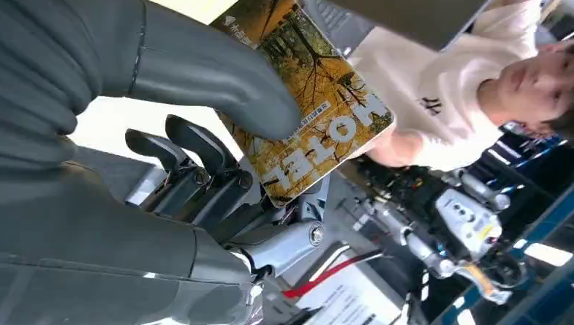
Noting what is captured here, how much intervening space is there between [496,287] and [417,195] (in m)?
0.66

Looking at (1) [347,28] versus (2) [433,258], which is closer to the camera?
(1) [347,28]

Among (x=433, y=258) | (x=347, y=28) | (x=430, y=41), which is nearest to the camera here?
(x=430, y=41)

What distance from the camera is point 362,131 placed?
0.12 metres

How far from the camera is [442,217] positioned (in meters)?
1.88

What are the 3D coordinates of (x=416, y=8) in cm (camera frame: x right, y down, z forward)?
(13.5, -16.0, 32.3)

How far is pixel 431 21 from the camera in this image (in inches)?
12.14

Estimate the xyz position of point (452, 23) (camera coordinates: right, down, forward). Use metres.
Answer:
(0.158, -0.132, 0.296)

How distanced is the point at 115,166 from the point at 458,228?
6.137 ft

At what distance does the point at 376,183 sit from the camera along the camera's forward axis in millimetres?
2240

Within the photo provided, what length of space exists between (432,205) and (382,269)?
318.2cm

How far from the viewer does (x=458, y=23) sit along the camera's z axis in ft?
0.96

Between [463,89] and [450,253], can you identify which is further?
[450,253]

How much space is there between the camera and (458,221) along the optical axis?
5.931ft

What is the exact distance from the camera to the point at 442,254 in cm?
179.9

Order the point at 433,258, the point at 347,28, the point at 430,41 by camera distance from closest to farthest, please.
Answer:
the point at 430,41 → the point at 347,28 → the point at 433,258

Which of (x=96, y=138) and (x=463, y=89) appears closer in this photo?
(x=96, y=138)

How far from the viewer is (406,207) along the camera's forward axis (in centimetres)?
204.5

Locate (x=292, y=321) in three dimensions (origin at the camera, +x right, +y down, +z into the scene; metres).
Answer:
(0.024, 0.640, 1.265)

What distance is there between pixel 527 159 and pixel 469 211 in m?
3.69

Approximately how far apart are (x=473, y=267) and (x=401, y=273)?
10.582 ft

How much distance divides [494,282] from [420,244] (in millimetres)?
435

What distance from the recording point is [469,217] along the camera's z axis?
1.80 metres
